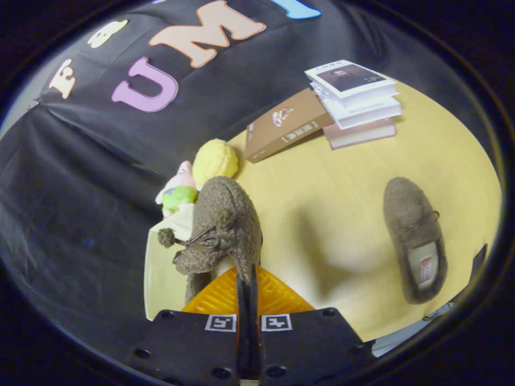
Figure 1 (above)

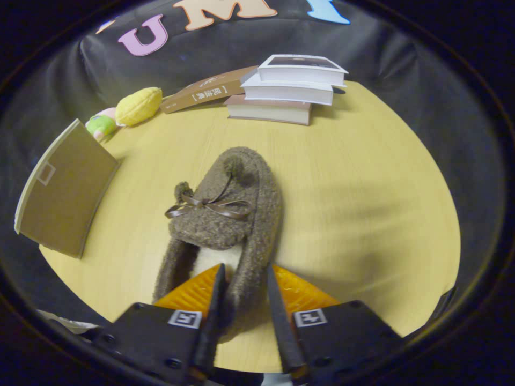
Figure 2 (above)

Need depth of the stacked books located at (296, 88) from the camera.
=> About 25.4 centimetres.
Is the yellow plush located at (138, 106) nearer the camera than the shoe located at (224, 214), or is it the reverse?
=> The shoe.
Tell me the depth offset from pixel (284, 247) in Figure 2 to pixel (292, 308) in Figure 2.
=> About -10.8 centimetres.
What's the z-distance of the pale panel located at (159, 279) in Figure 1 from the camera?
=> About 33.2 centimetres.
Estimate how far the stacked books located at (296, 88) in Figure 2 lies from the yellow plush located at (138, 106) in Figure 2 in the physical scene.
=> About 44.5 centimetres.
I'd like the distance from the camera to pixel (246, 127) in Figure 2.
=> About 30.8 centimetres.
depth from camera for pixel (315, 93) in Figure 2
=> About 24.8 centimetres.
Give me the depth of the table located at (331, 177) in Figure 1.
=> About 36.0 centimetres.
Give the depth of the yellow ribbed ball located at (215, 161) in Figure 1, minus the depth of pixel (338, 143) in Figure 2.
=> 25.0 centimetres.
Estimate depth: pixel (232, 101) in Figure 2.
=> About 31.8 centimetres.
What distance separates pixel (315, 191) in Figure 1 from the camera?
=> About 37.0 centimetres.
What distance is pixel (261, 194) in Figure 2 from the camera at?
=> About 16.8 centimetres.
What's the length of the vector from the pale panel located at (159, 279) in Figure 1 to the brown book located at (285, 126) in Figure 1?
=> About 54.8 centimetres.
